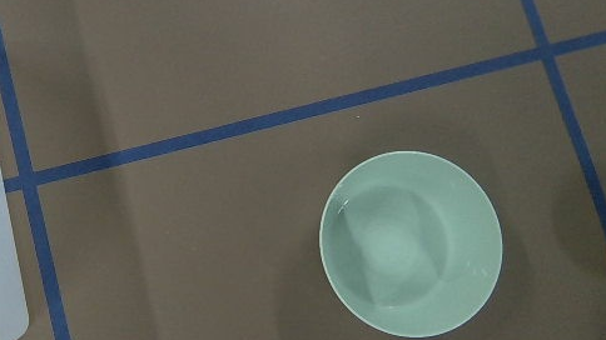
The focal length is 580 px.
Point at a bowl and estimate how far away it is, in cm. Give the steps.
Location: (410, 228)
Endpoints: (410, 151), (410, 336)
Size in pixels = 336 - 151 = 185 px
Actual size ≈ 12.0 cm
Distance from the camera = focal length · actual size / size in pixels = 580 · 12.0 / 185 = 37.6 cm
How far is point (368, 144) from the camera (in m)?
0.425
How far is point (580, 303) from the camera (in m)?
0.416
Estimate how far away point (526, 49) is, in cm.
44.2
